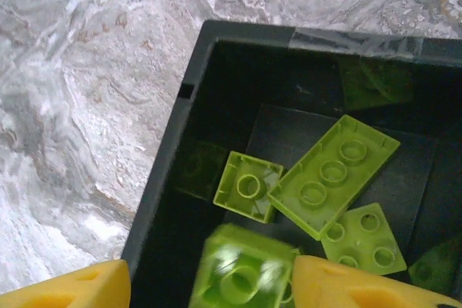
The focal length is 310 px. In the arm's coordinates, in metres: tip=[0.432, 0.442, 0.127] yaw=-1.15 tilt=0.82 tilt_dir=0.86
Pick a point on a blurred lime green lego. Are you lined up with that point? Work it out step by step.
Blurred lime green lego: at (242, 290)
Spot straight below the gripper: (257, 263)
Gap right in the picture ≈ -0.007 m
Gap up in the picture ≈ -0.011 m
Picture right, in the arm's axes = (cos(yaw), sin(yaw)) = (cos(-1.15), sin(-1.15)) = (0.408, -0.913)
Picture up, in the arm's axes = (-sin(yaw), cos(yaw)) = (0.913, 0.408)
Move = gap right * picture right + gap up * picture up = -0.007 * (0.408, -0.913) + (-0.011) * (0.913, 0.408) = (-0.013, 0.002) m
Goal = tip + move = (0.432, 0.442) + (-0.013, 0.002) = (0.419, 0.444) m
Distance to move = sqrt((-0.013)^2 + 0.002^2) = 0.013 m
Lined up (within 0.02 m)? 0.013 < 0.02, so yes
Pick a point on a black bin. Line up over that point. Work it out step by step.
Black bin: at (162, 146)
Spot straight below the gripper: (257, 263)
Gap right in the picture ≈ -0.029 m
Gap up in the picture ≈ 0.049 m
Picture right, in the arm's axes = (cos(yaw), sin(yaw)) = (cos(-1.15), sin(-1.15)) = (0.408, -0.913)
Picture up, in the arm's axes = (-sin(yaw), cos(yaw)) = (0.913, 0.408)
Move = gap right * picture right + gap up * picture up = -0.029 * (0.408, -0.913) + 0.049 * (0.913, 0.408) = (0.033, 0.046) m
Goal = tip + move = (0.432, 0.442) + (0.033, 0.046) = (0.465, 0.488) m
Distance to move = sqrt(0.033^2 + 0.046^2) = 0.057 m
Lined up before moving (within 0.02 m)? 0.057 >= 0.02, so no
